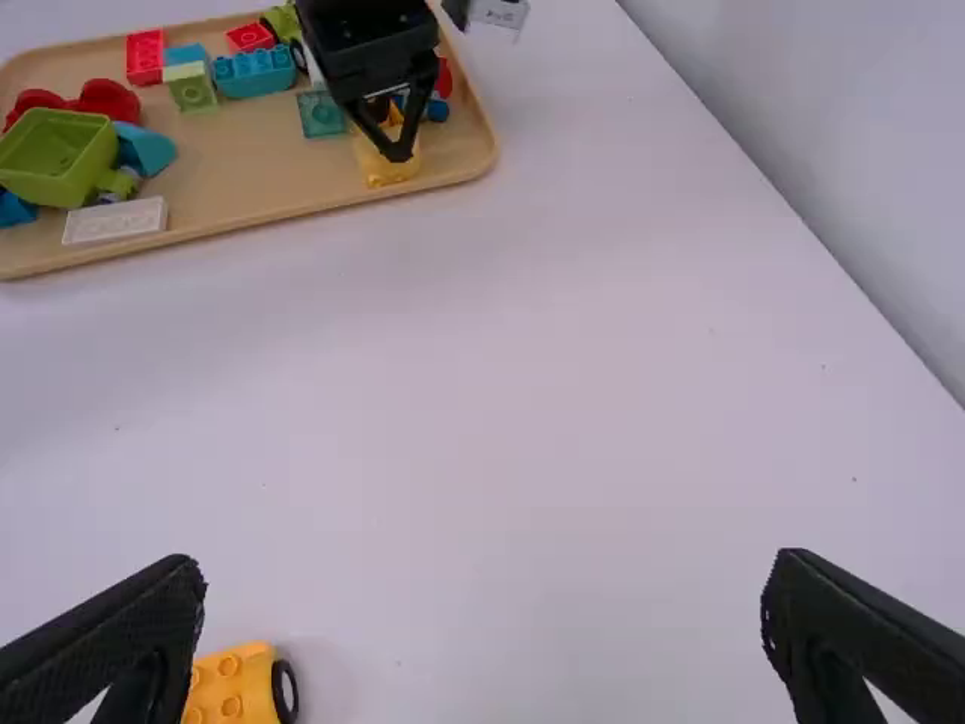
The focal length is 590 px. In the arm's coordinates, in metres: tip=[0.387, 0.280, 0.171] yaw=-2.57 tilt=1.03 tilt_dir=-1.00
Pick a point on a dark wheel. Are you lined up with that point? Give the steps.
Dark wheel: at (282, 674)
Spot straight below the gripper: (488, 691)
Error right in the picture ≈ -0.094 m
Error up in the picture ≈ 0.007 m
Picture right, in the arm's axes = (cos(yaw), sin(yaw)) = (cos(-2.57), sin(-2.57)) = (-0.841, -0.541)
Picture up, in the arm's axes = (-sin(yaw), cos(yaw)) = (0.541, -0.841)
Move = error right · picture right + error up · picture up = -0.094 · (-0.841, -0.541) + 0.007 · (0.541, -0.841) = (0.083, 0.045) m
Target = tip + move = (0.387, 0.280) + (0.083, 0.045) = (0.470, 0.325) m
Distance to move = √(0.083² + 0.045²) = 0.094 m
Lined up (within 0.02 m)? 0.094 ≥ 0.02, so no
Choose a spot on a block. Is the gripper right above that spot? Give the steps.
Block: at (95, 225)
Spot straight below the gripper: (488, 691)
Error right in the picture ≈ -0.267 m
Error up in the picture ≈ 0.278 m
Picture right, in the arm's axes = (cos(yaw), sin(yaw)) = (cos(-2.57), sin(-2.57)) = (-0.841, -0.541)
Picture up, in the arm's axes = (-sin(yaw), cos(yaw)) = (0.541, -0.841)
Move = error right · picture right + error up · picture up = -0.267 · (-0.841, -0.541) + 0.278 · (0.541, -0.841) = (0.375, -0.089) m
Target = tip + move = (0.387, 0.280) + (0.375, -0.089) = (0.762, 0.191) m
Distance to move = √(0.375² + (-0.089)²) = 0.385 m
Lined up (within 0.02 m)? 0.385 ≥ 0.02, so no
